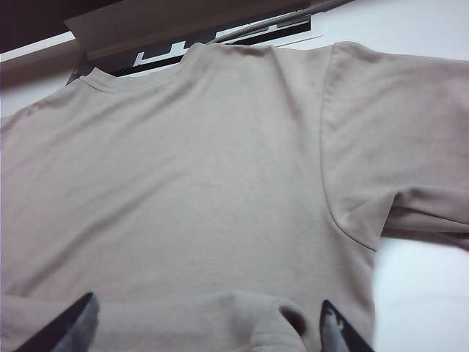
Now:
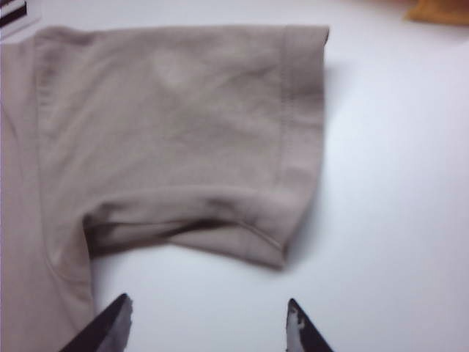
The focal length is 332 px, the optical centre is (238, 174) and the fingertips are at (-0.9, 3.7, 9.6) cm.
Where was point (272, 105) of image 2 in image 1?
out of view
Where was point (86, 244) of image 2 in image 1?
[386, 218]
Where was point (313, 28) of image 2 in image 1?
out of view
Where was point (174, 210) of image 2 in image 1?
out of view
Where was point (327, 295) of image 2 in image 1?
out of view
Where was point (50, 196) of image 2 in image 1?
[331, 173]
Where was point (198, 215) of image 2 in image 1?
out of view
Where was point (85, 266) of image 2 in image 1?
[378, 237]
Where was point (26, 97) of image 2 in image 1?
[312, 92]
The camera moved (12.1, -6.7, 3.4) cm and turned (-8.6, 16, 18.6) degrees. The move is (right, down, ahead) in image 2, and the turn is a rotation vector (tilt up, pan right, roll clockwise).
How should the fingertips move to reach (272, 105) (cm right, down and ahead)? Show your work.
Match in image 1: out of view, so can't triangulate
Depth by eye ≈ 21.3 cm
Right of the camera = (x − centre x) × depth / focal length = (272 − 238) × 21.3 / 332 = 2.2 cm
Down from the camera = (y − centre y) × depth / focal length = (105 − 174) × 21.3 / 332 = -4.4 cm
Offset = (right, down, depth) − fingertips = (2.2, -4.4, 21.3) − (-0.9, 3.7, 9.6) = (3.1, -8.1, 11.7) cm
Would closing now pinch that exact spot? no
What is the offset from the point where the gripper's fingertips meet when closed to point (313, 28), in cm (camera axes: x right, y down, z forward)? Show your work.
Match in image 1: out of view, so can't triangulate
Depth by eye ≈ 20.7 cm
Right of the camera = (x − centre x) × depth / focal length = (313 − 238) × 20.7 / 332 = 4.7 cm
Down from the camera = (y − centre y) × depth / focal length = (28 − 174) × 20.7 / 332 = -9.1 cm
Offset = (right, down, depth) − fingertips = (4.7, -9.1, 20.7) − (-0.9, 3.7, 9.6) = (5.6, -12.8, 11.1) cm
Would closing now pinch that exact spot? no
